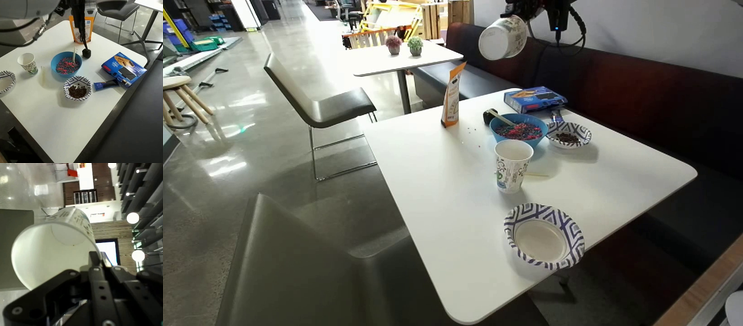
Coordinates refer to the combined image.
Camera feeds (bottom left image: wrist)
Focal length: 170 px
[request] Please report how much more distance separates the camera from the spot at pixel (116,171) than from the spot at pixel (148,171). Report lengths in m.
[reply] 2.57 metres
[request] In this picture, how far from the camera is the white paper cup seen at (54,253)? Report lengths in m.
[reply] 0.23 metres
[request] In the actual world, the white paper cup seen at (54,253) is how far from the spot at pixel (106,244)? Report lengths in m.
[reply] 5.36 metres
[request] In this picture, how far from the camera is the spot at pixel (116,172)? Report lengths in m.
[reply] 6.50 metres
